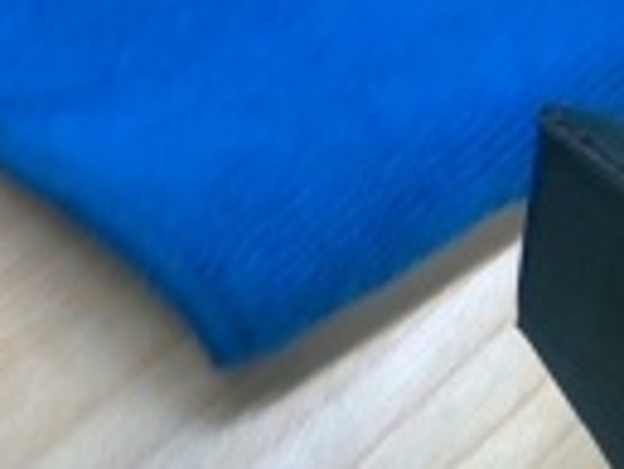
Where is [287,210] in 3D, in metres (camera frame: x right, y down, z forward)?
(-0.004, -0.004, 0.167)

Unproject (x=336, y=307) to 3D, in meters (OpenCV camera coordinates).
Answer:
(0.003, 0.011, 0.163)

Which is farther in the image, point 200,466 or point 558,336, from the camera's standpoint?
point 200,466

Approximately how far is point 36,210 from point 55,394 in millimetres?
32

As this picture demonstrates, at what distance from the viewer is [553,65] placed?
19.2 centimetres

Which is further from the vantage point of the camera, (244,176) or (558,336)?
(244,176)

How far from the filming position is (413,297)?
171 mm

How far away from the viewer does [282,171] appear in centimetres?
17.3

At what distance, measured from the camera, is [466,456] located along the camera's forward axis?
0.16 meters

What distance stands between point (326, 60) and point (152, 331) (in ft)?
0.20

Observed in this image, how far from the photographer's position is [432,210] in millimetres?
172

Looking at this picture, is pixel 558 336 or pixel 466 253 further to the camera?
pixel 466 253

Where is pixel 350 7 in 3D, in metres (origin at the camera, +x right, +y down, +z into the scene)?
(0.007, -0.043, 0.197)

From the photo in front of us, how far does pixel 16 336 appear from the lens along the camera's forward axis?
15.9 centimetres

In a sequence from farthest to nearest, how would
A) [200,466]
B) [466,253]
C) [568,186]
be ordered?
[466,253], [200,466], [568,186]

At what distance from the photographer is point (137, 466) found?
152 mm

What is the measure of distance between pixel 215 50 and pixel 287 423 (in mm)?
69

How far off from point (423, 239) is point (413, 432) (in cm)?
3.0

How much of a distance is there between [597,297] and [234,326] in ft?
0.23

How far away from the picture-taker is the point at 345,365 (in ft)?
0.54

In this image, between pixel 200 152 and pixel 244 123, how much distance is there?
0.01 meters

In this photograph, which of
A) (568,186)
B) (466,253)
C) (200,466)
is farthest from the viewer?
(466,253)

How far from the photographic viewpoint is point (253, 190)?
17.0 centimetres
